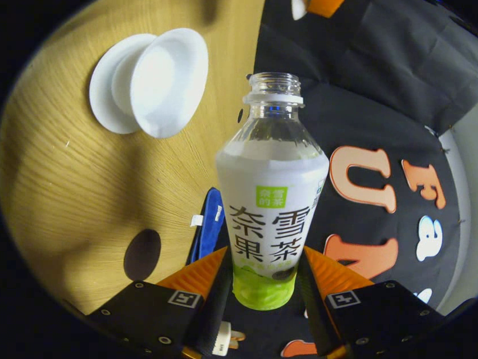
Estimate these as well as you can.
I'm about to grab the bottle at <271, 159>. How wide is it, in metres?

roughly 0.047 metres

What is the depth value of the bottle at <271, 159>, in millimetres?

roughly 70 millimetres

